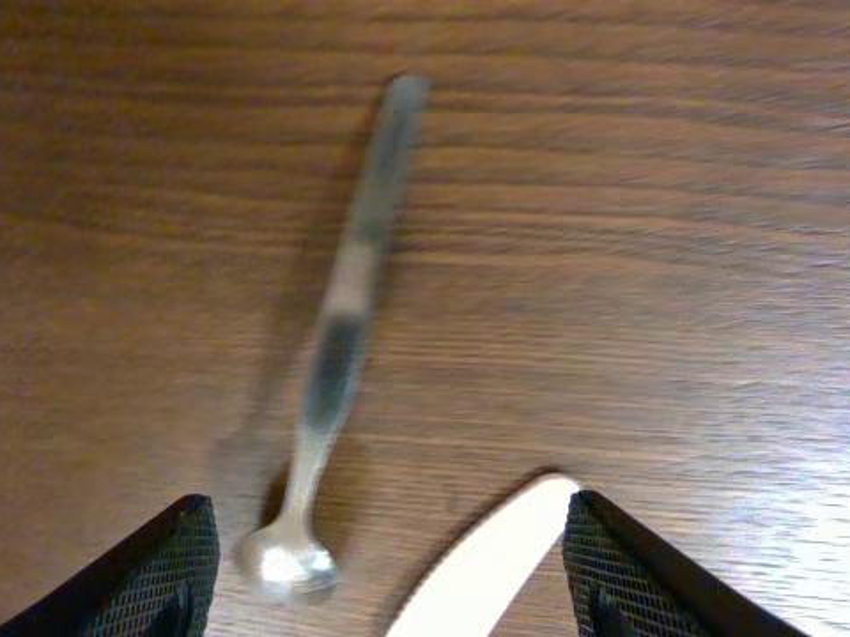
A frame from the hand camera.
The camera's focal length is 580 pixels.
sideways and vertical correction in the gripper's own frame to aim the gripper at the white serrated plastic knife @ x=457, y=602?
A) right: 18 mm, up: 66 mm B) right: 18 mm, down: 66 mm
B
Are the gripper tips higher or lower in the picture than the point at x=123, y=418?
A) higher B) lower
B
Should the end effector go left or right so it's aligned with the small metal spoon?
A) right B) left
B
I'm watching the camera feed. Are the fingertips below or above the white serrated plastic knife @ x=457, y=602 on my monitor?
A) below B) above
B
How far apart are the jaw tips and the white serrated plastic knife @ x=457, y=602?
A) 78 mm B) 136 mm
A
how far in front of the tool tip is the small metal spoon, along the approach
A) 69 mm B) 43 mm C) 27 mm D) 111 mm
B
